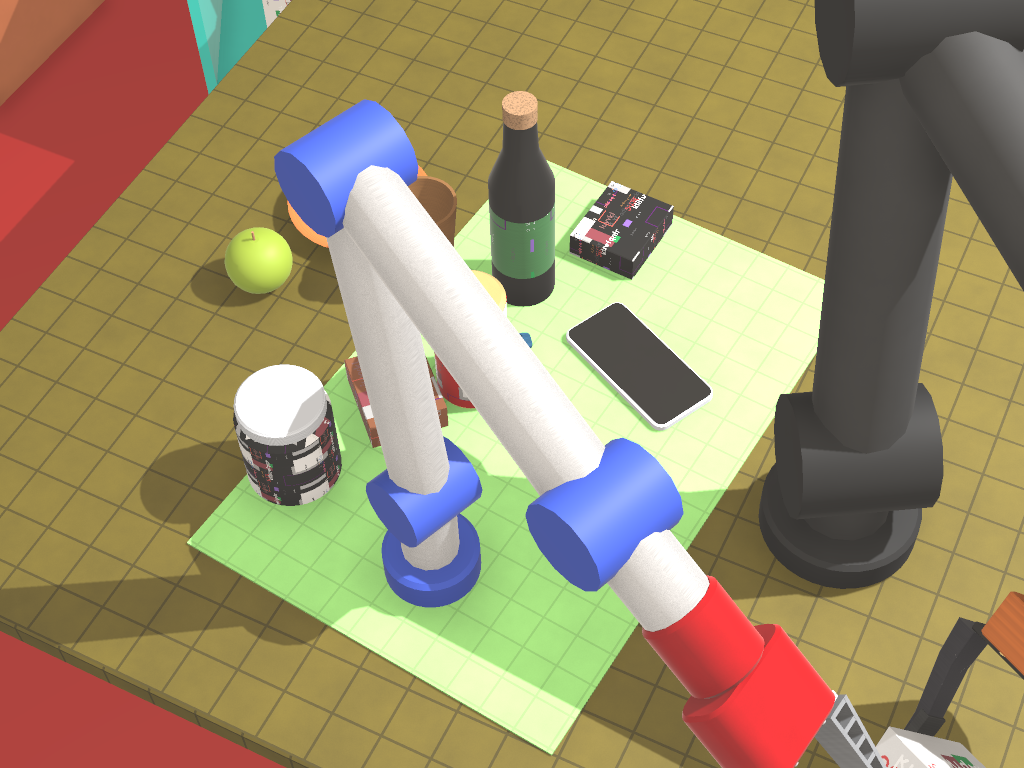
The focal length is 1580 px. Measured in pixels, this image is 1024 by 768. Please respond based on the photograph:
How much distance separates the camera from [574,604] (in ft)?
4.275

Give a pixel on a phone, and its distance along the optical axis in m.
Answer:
(639, 366), 1.442 m

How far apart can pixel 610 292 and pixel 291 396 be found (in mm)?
355

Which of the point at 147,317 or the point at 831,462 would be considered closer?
the point at 831,462

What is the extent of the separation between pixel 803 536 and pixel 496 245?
15.28 inches

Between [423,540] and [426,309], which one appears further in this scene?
[423,540]

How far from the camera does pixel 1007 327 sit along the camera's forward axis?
147.4 centimetres

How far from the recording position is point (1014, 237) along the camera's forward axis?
3.248ft

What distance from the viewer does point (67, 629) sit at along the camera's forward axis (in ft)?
4.269

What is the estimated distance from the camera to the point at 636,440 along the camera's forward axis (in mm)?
1402

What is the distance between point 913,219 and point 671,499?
1.006 feet

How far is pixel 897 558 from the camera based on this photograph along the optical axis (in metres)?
1.290

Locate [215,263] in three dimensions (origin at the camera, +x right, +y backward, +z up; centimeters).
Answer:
(-29.0, -154.4, 11.8)

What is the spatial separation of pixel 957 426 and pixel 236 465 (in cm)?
64.2

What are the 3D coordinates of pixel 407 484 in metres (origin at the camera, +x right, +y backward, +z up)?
(-0.079, -1.193, -0.076)

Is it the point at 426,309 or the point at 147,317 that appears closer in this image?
the point at 426,309

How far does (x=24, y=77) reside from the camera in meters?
3.095

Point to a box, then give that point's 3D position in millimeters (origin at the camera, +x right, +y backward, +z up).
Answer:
[621, 230], at (105, -1519, 148)

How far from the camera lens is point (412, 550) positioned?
126.7 centimetres
